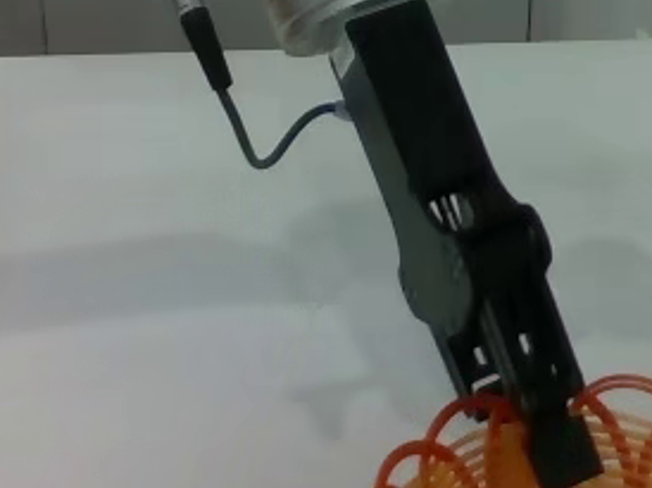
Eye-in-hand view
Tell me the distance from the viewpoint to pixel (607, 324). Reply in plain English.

Relative to the camera, pixel (607, 324) sits at a depth of 57.3cm.

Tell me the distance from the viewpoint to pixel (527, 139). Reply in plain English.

Relative to the camera, pixel (527, 139) sits at a depth of 72.8cm.

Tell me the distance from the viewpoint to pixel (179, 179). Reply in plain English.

Relative to the camera, pixel (179, 179) sits at a depth of 67.7cm.

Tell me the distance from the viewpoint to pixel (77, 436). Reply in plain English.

Relative to the camera, pixel (77, 436) sits at a depth of 50.8cm.

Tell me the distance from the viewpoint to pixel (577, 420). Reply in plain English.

Relative to the camera, pixel (577, 420) sits at a depth of 40.7cm.

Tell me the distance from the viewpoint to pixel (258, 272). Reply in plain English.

Relative to the camera, pixel (258, 272) sits at a depth of 60.4cm.

